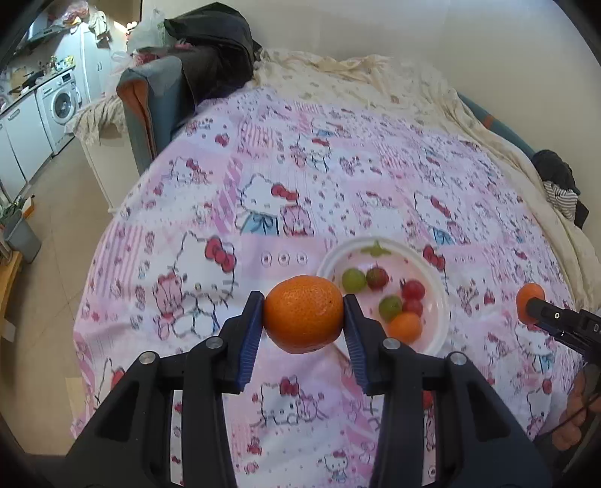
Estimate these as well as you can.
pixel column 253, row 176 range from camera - 369mm
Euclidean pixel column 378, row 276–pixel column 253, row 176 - 250mm
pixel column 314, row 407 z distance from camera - 189mm
